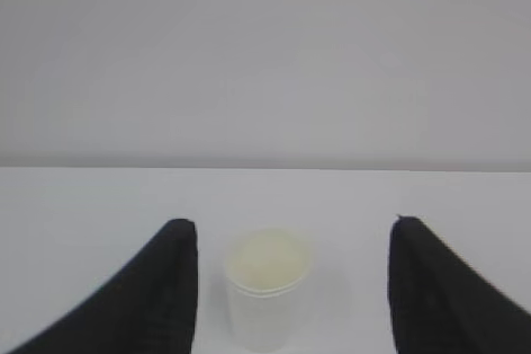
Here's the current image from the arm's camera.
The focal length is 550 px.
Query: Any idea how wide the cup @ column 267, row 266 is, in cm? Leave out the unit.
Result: 5.8
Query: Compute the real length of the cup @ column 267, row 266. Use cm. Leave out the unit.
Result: 9.9
